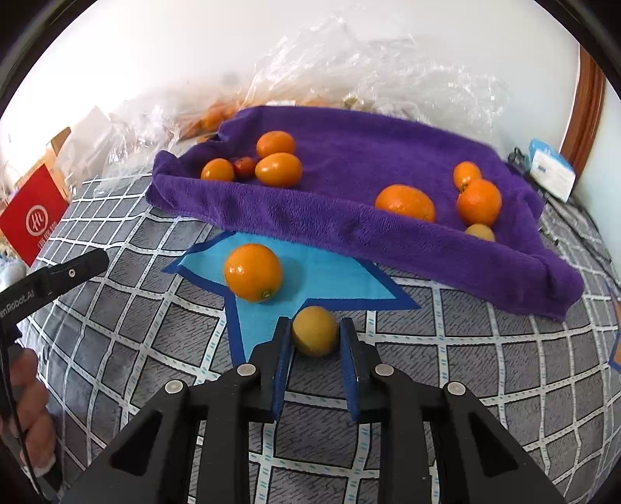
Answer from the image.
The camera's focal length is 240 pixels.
How far should the jaws open to grab the orange @ (x=253, y=273)? (in cm) Just the number. Answer: 3.2
the small yellow fruit @ (x=314, y=330), width
(in cm) Just the number. Answer: 2.2
Depth estimate for the purple towel @ (x=388, y=155), please. (in cm) Just the number. Answer: 24.0
